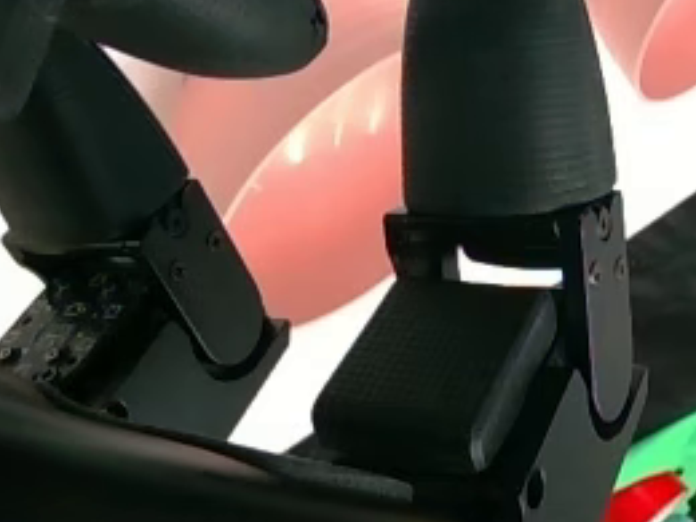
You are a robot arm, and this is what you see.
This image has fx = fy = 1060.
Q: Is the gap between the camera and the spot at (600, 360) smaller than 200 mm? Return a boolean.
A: True
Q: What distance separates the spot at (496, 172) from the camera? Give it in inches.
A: 5.0 in.
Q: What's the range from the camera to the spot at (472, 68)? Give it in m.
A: About 0.129 m from the camera.
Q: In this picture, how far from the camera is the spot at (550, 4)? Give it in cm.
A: Depth: 12.8 cm.
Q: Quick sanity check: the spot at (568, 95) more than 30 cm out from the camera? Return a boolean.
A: False
